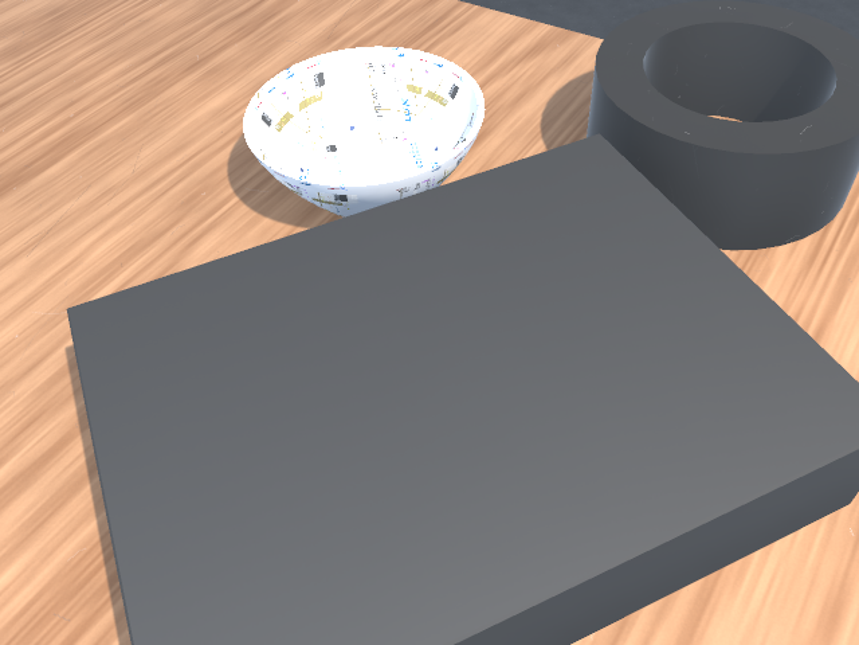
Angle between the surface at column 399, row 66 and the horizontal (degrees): 67°
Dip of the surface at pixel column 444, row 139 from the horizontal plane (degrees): 54°
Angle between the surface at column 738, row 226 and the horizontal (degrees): 90°
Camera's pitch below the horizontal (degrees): 48°
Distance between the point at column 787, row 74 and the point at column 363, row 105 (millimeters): 192 mm
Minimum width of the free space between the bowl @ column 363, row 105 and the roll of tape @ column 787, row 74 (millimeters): 47 mm
